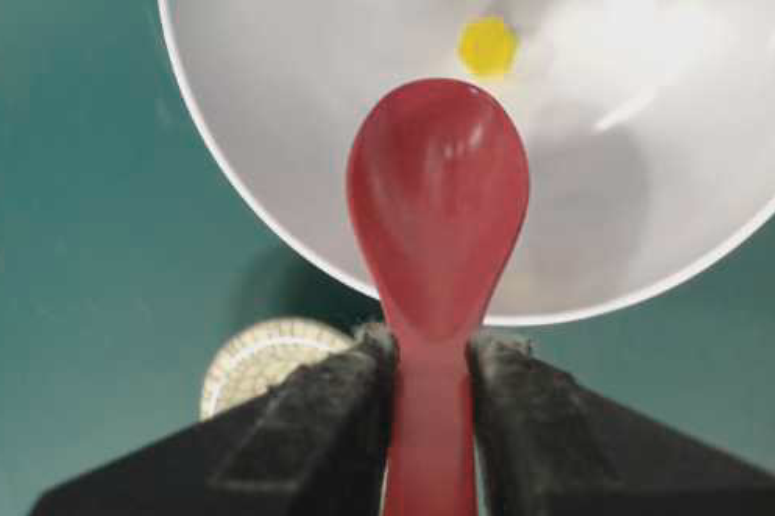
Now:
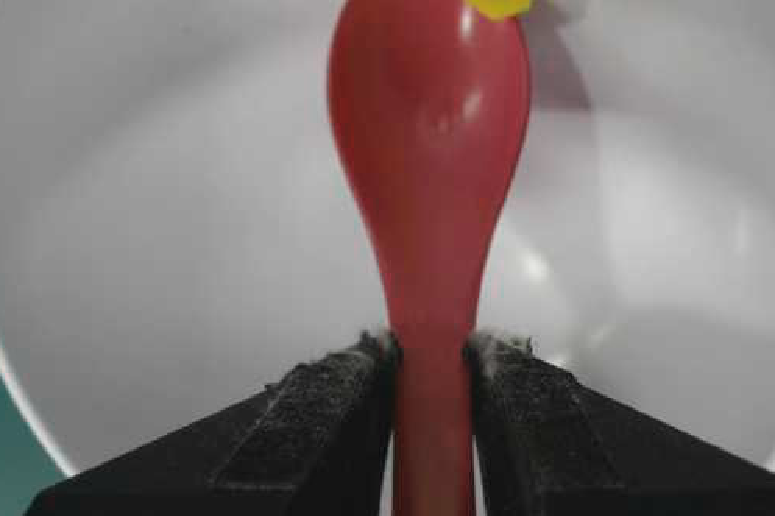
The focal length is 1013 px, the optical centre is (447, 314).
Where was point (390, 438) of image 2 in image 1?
on the gripper
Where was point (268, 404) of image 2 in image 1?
on the gripper
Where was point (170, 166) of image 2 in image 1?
out of view
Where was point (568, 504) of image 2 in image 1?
on the gripper
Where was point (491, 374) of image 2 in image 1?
on the gripper
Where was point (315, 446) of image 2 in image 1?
on the gripper
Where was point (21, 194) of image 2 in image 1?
out of view
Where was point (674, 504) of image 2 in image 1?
on the gripper
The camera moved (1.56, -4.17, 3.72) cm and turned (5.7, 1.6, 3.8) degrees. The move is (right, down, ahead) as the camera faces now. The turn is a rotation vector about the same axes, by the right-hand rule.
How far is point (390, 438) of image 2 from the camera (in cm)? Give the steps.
Match in image 1: it moves with the camera, so can't triangulate
Depth by eye ~ 14.1 cm
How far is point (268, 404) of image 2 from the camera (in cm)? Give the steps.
Match in image 1: it moves with the camera, so can't triangulate
Depth by eye ~ 11.3 cm
